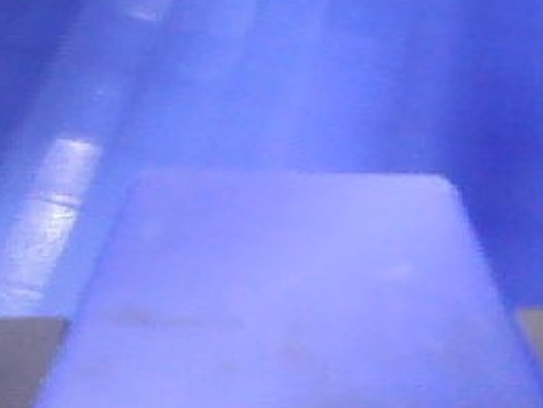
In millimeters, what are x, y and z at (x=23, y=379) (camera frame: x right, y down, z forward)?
(-22, 16, 97)

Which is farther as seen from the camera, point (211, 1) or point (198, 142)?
point (211, 1)

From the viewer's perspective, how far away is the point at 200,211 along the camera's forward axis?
0.352 feet

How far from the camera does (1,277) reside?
0.344 m

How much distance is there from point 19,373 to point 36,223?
0.870 feet

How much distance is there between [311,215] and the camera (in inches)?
4.17

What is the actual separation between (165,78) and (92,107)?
3.1 centimetres

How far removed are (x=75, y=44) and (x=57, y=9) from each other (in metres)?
0.021

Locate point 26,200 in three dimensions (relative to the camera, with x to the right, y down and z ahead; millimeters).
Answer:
(-85, -1, 362)

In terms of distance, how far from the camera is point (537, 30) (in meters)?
0.421

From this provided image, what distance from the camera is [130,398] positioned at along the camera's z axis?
0.079 meters

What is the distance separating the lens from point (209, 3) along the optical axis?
1.382 feet

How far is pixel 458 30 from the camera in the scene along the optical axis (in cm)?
41.9

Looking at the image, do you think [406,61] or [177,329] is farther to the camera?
[406,61]

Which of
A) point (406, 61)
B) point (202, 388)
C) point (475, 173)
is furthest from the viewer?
point (406, 61)

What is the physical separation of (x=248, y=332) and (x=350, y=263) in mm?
14

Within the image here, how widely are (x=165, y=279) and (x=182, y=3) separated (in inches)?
13.32

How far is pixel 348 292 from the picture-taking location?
9.3cm

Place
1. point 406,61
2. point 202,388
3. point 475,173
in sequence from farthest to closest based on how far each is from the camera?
point 406,61
point 475,173
point 202,388

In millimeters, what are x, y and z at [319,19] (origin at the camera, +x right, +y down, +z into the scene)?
(20, -76, 418)

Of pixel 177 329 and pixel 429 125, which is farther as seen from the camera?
pixel 429 125

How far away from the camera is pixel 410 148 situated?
384 mm
